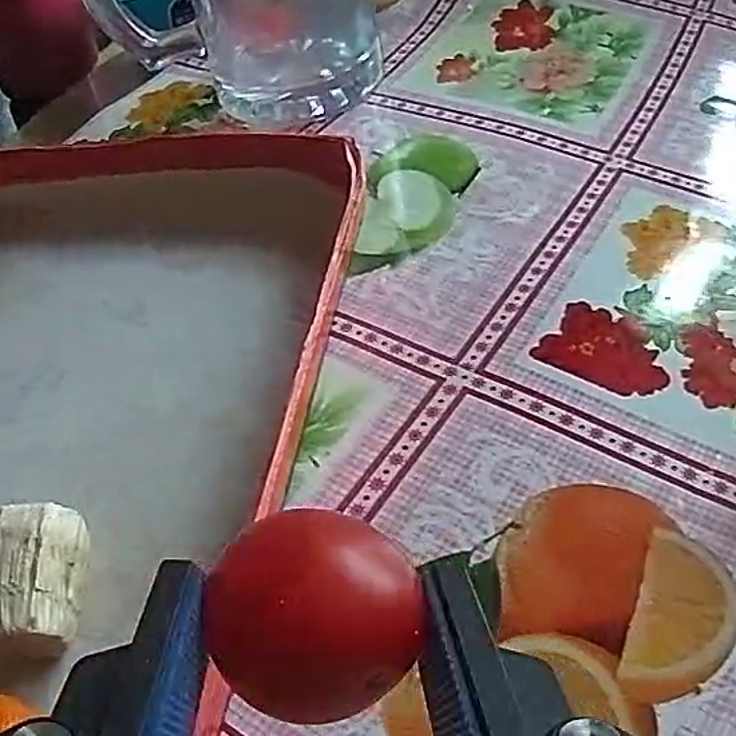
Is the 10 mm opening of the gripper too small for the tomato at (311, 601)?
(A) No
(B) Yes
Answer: B
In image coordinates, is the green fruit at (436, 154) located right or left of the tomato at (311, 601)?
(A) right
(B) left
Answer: A
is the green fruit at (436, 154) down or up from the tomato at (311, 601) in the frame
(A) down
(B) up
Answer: B
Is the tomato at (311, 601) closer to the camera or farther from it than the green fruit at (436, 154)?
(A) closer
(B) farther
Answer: A
